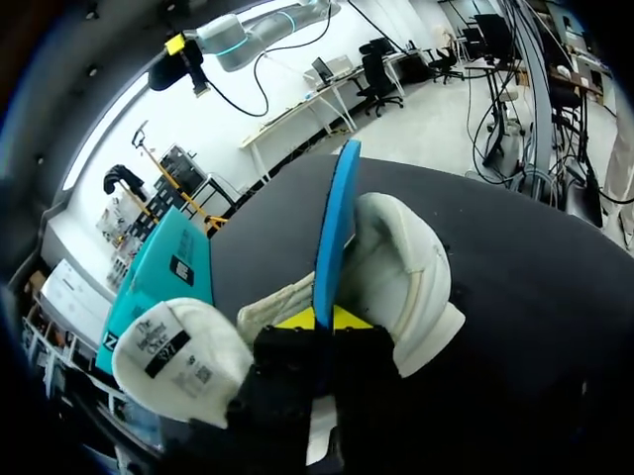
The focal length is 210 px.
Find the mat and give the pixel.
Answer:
(515, 257)

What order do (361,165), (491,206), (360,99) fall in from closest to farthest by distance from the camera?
1. (491,206)
2. (361,165)
3. (360,99)

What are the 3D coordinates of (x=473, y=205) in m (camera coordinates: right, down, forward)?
(0.175, -0.032, 0.194)

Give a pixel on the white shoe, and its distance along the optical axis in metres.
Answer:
(401, 278), 0.103 metres

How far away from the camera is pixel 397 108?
2.554 meters

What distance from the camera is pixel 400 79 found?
296.0cm

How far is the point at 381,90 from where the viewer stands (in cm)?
248.6

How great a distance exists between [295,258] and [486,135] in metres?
1.986

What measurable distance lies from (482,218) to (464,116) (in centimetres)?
235.0

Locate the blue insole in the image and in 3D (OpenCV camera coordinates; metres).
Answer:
[336,223], at (0.006, -0.004, 0.084)

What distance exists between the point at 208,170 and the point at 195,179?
0.401 meters

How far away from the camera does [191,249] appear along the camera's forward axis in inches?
16.38

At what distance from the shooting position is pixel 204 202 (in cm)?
266.5

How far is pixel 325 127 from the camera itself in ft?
10.141

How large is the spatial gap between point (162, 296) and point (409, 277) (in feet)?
0.988

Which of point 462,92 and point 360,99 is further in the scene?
point 360,99

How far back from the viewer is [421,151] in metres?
1.607

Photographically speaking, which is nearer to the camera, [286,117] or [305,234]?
[305,234]

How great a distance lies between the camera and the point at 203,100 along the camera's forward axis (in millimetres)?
2051

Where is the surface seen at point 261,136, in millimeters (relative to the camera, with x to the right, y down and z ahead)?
(-742, -1189, 2292)
